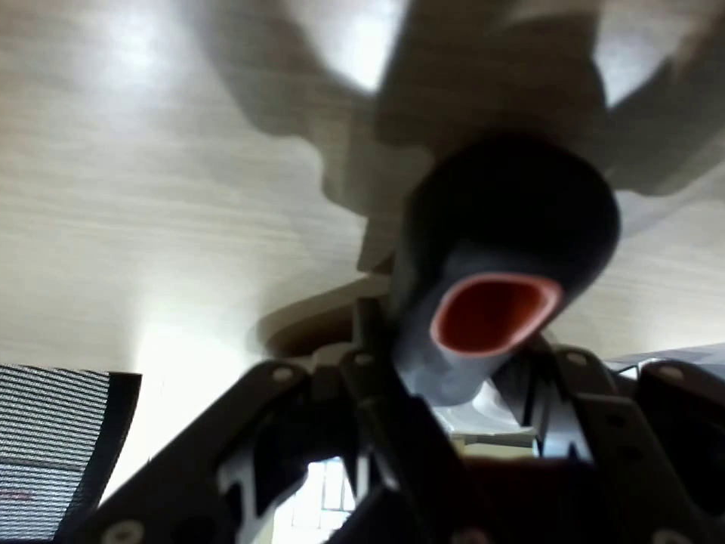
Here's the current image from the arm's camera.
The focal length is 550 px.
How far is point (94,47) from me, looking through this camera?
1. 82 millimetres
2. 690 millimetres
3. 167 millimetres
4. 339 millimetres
1

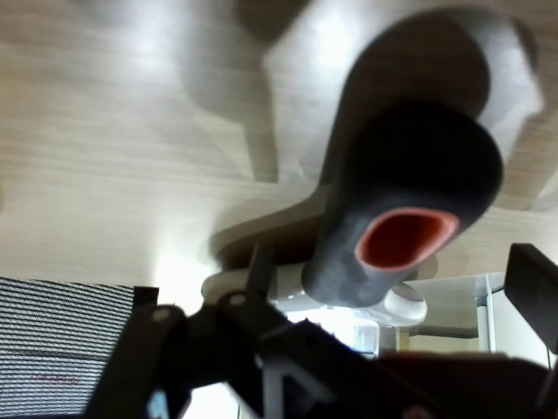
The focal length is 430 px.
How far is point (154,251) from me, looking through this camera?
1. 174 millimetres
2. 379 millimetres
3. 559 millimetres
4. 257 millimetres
4

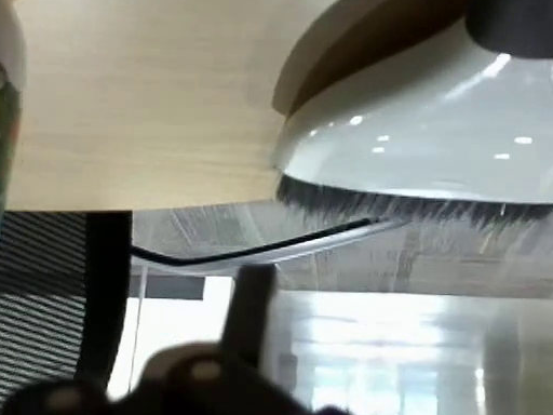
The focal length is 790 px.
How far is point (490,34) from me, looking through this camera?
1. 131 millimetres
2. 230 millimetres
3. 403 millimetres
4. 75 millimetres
2

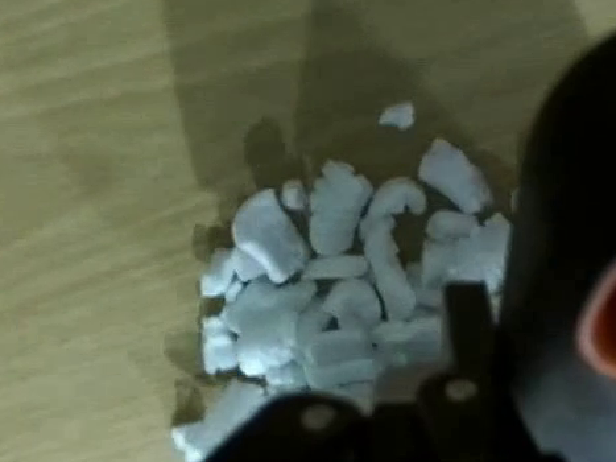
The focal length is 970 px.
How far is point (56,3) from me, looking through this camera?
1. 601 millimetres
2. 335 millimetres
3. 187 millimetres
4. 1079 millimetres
2

